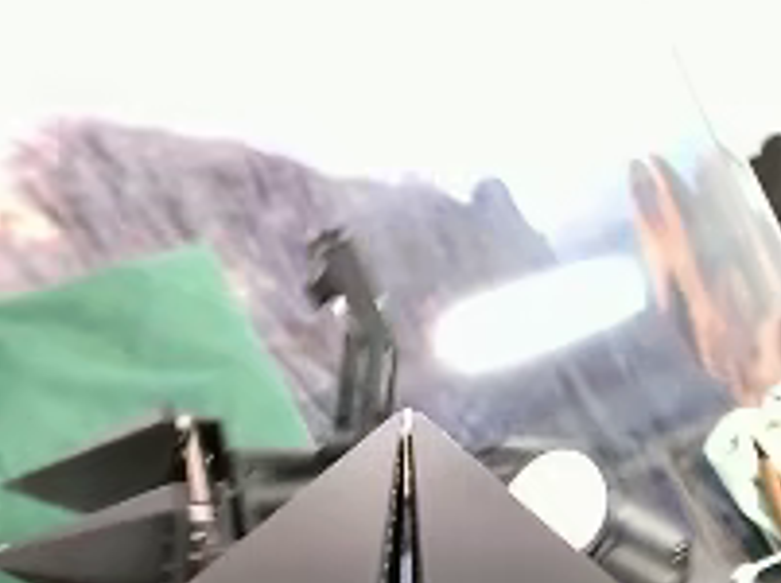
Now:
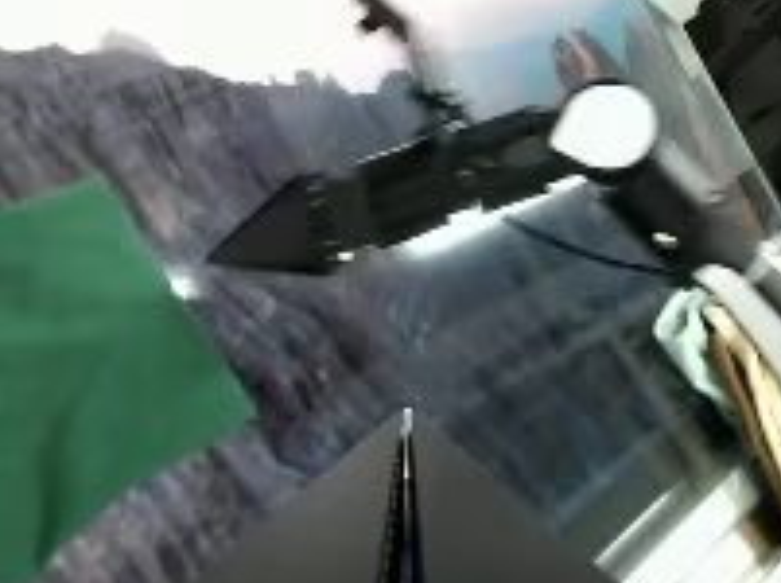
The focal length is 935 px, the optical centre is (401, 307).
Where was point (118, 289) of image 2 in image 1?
[190, 352]
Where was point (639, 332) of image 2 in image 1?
[690, 452]
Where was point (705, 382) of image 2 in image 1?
[755, 510]
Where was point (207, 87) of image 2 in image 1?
[293, 175]
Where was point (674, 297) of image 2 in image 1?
[726, 421]
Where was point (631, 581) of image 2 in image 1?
out of view
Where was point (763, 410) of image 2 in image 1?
out of view
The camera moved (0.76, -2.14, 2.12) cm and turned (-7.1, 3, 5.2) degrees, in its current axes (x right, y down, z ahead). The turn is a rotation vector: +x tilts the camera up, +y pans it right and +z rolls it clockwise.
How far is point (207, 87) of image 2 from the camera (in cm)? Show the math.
In image 1: (293, 175)
Lens distortion: small
Corrected for the turn = (293, 175) rotated by (7.1, -3, -5.2) degrees = (222, 66)
Shift in y = 66 - 87 = -21 px
Pixels from centre = 66 - 307 = -241 px
Depth = (focal length × move down - pixels from centre × move ahead) / shift = (935 × (-2.14) - (-241) × 2.12) / (-21) = (-2000.9 - (-510.92)) / (-21) = -1489.98 / (-21) = 71.0 cm
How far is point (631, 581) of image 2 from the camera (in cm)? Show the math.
In image 1: out of view, so can't triangulate
Depth ≈ 81.2 cm
